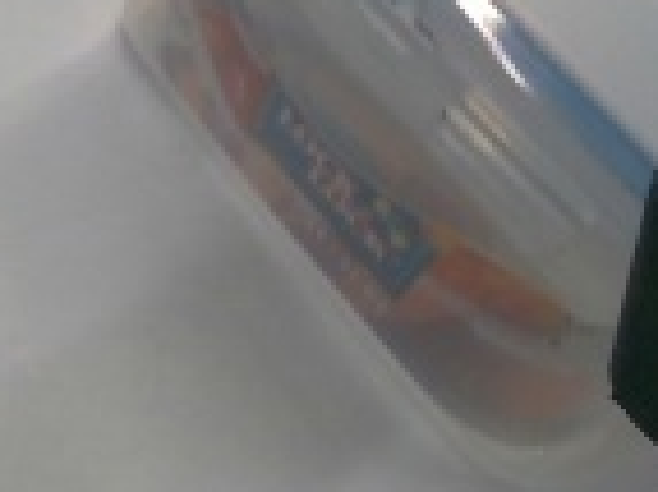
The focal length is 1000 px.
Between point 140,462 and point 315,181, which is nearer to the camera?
point 140,462

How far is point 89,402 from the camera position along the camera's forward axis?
14.9cm

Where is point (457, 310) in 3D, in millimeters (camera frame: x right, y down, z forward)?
(20, 10, 168)

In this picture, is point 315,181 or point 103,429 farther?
point 315,181

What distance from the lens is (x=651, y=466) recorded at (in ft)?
0.586

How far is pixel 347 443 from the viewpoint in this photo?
0.161 m

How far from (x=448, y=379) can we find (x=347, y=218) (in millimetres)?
31

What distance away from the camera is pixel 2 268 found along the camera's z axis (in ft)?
0.507

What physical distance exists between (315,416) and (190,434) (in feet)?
0.068

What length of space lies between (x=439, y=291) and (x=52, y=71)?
0.257 feet

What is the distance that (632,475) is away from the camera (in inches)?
6.93

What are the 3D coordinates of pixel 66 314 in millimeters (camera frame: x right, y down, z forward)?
(-42, 11, 155)

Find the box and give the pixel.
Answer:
(568, 29)

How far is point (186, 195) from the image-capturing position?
174 millimetres

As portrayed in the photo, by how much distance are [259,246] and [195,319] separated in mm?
19

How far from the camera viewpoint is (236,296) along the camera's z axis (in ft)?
0.549

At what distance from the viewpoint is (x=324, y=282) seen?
17.4 cm
